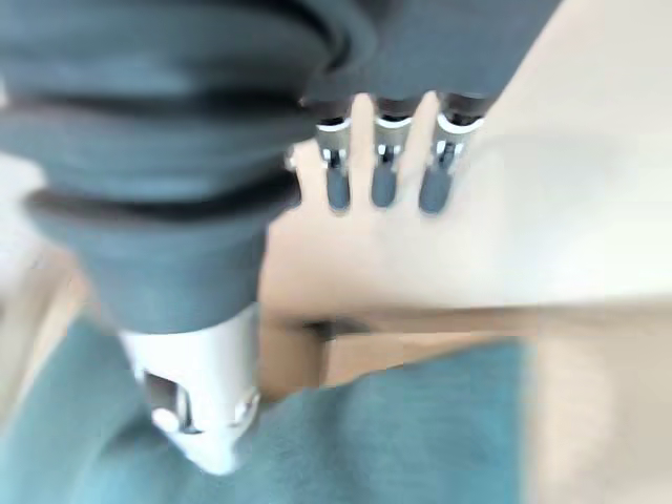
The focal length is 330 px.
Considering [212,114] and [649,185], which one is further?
[649,185]

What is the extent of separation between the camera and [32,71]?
3.6 cm

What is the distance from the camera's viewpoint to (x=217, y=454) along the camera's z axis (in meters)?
0.081

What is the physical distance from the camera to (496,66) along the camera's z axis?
6.9cm

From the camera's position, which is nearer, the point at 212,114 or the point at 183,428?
the point at 212,114

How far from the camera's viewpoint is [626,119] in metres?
0.090

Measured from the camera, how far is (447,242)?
15.3 cm

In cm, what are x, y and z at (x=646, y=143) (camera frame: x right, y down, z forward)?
(9.1, -3.5, 9.1)

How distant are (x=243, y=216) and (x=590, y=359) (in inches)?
6.36

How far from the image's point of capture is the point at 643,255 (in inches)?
4.46

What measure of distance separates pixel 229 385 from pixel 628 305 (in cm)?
15.2

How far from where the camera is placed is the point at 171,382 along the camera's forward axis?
0.063m

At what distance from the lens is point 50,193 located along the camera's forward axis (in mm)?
46

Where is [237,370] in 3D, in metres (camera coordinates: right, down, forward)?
(-0.017, 0.021, 0.068)

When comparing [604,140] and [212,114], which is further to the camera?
[604,140]

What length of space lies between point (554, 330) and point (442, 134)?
4.23 inches

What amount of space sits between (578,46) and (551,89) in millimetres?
11

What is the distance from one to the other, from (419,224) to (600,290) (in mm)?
74

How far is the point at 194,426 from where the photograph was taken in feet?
0.236

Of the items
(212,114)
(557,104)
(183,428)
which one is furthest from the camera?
(557,104)

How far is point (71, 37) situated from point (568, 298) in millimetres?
172

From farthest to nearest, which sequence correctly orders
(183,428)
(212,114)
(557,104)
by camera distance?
(557,104)
(183,428)
(212,114)

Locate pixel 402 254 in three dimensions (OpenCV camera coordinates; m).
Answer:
(0.043, -0.007, 0.173)
